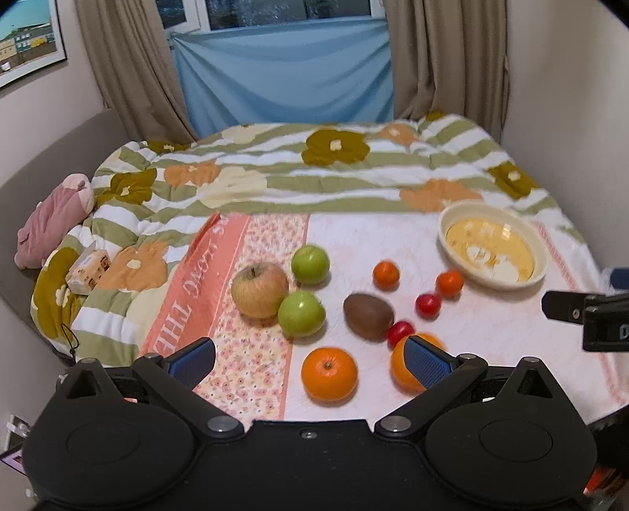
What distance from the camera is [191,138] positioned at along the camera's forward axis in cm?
142.4

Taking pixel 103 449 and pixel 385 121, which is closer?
pixel 103 449

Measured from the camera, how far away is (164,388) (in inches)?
2.95

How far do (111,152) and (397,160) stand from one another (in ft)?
4.515

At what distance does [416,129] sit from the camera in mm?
1213

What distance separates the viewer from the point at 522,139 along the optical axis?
1.065m

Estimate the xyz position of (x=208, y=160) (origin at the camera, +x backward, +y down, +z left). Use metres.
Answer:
(-1.137, -0.486, 0.434)

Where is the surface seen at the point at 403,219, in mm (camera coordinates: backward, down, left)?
(-493, -95, -164)

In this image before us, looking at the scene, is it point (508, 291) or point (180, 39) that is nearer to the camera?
point (508, 291)

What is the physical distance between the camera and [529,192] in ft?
2.502

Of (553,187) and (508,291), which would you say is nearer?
(508,291)

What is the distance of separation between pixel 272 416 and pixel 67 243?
0.908 metres

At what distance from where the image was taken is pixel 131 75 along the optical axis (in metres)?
1.068

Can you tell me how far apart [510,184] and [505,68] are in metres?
0.752

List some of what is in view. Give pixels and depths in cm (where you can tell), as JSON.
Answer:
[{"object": "small carton", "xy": [88, 267], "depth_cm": 66.3}, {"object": "reddish apple", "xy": [259, 290], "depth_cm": 33.9}, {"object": "pink plush toy", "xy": [54, 220]}, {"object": "pink cloth", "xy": [354, 236], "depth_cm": 47.3}, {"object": "cream bowl", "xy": [538, 255], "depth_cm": 37.3}, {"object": "striped floral duvet", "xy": [314, 173], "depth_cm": 96.2}]

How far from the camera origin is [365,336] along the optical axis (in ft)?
1.134

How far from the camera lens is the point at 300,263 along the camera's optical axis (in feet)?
1.271

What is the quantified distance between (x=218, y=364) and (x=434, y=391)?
311 millimetres
